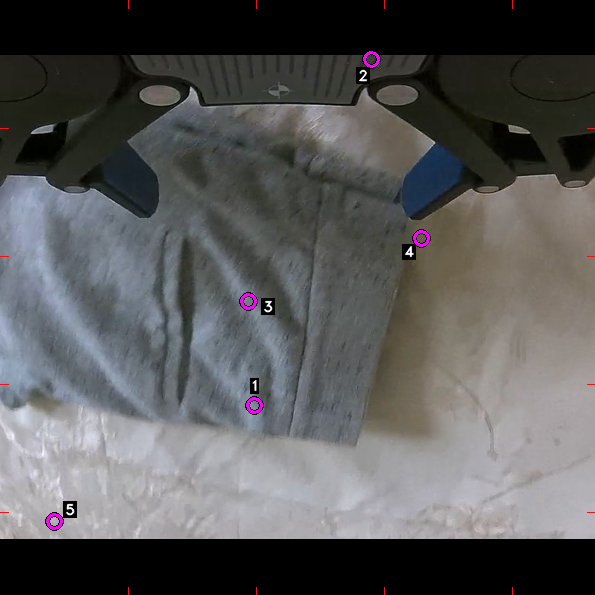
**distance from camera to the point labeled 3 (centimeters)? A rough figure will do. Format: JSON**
{"value_cm": 19}

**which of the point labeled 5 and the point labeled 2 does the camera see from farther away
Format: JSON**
{"value": "point labeled 5"}

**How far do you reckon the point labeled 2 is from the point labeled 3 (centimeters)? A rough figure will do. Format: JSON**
{"value_cm": 15}

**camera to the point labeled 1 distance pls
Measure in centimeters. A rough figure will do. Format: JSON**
{"value_cm": 21}

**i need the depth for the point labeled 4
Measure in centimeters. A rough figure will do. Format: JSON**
{"value_cm": 18}

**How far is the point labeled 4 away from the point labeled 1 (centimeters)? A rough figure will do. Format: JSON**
{"value_cm": 12}

